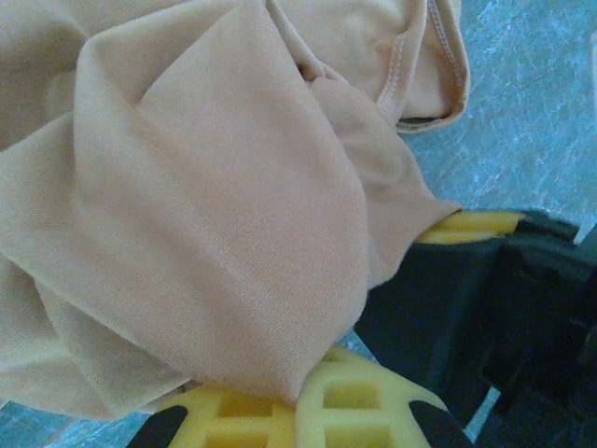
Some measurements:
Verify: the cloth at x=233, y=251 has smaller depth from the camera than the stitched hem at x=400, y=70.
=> yes
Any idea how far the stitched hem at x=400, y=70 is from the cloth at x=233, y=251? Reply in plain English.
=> I'd say 0.138 metres.
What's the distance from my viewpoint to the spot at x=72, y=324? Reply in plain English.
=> That's 0.090 metres.
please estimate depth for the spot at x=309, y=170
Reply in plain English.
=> Roughly 0.086 metres.
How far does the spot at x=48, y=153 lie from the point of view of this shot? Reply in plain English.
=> 0.097 metres or so.
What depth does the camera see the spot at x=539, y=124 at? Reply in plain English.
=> Roughly 0.284 metres.
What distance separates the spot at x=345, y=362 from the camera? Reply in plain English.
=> Roughly 0.075 metres.
